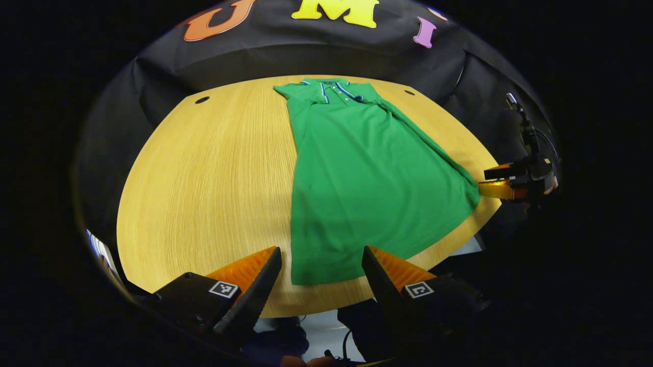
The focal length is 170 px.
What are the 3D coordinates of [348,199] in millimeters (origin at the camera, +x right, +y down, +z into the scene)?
(28, 17, 192)

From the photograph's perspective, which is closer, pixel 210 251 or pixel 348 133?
pixel 210 251

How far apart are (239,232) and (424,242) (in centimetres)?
22.2

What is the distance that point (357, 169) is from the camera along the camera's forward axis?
221 millimetres

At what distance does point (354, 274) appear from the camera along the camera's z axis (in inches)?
5.65

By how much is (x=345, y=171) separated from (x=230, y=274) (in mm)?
188

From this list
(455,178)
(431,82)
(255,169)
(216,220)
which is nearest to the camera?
(216,220)

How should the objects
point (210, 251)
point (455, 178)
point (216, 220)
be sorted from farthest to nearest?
point (455, 178), point (216, 220), point (210, 251)

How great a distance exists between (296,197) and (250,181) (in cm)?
6.7

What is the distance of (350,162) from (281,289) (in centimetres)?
20.0

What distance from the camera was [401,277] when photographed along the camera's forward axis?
8.4 cm

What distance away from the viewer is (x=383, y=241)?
16.6 cm

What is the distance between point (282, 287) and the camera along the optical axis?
0.426 ft

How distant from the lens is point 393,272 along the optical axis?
0.091m

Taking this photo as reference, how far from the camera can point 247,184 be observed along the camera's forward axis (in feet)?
0.631

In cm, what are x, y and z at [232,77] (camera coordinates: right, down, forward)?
(-35.7, -47.8, 40.8)

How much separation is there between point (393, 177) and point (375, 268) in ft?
0.514

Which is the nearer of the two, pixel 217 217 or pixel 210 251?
pixel 210 251

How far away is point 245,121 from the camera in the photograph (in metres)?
0.274

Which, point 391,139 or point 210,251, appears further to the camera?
point 391,139

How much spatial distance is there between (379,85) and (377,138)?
44.2 cm

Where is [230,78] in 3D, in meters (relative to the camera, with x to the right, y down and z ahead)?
(-0.365, -0.474, 0.408)

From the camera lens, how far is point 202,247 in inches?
5.36
